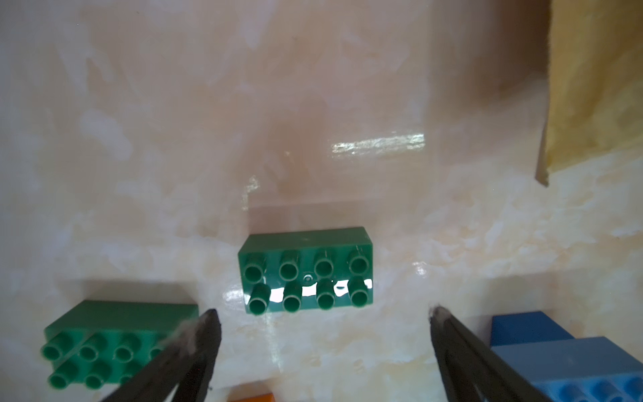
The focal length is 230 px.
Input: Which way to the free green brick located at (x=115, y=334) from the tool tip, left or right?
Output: left
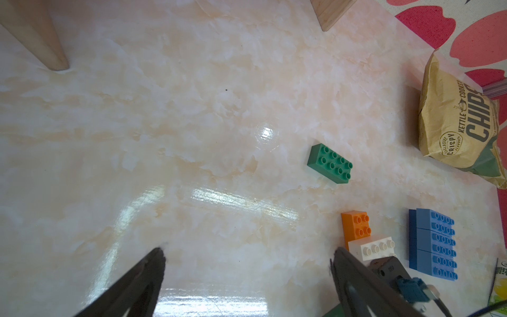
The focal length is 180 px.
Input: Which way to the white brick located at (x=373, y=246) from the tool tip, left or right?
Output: right
